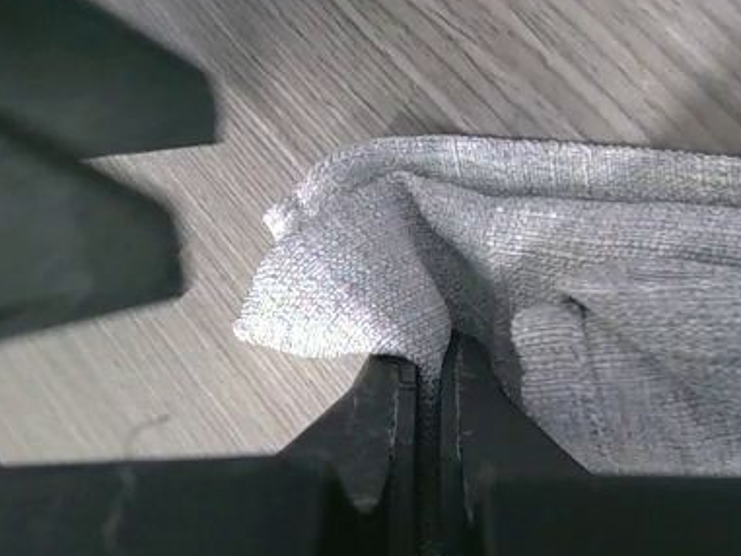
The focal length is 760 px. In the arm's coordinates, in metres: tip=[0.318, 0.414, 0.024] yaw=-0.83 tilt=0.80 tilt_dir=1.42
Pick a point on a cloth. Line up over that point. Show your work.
Cloth: pixel (695, 315)
Where the gripper would land: (456, 337)
Error right in the picture ~ 0.050 m
Error up in the picture ~ 0.019 m
Picture right, in the arm's axes = (cos(yaw), sin(yaw)) = (cos(-0.83), sin(-0.83)) = (0.675, -0.738)
Picture up, in the arm's axes = (-sin(yaw), cos(yaw)) = (0.738, 0.675)
Move = error right * picture right + error up * picture up = 0.050 * (0.675, -0.738) + 0.019 * (0.738, 0.675) = (0.048, -0.024) m
Target = tip + move = (0.318, 0.414) + (0.048, -0.024) = (0.366, 0.390) m
Length of the move = sqrt(0.048**2 + (-0.024)**2) = 0.054 m
Lined up before moving (within 0.02 m)? 0.054 >= 0.02, so no
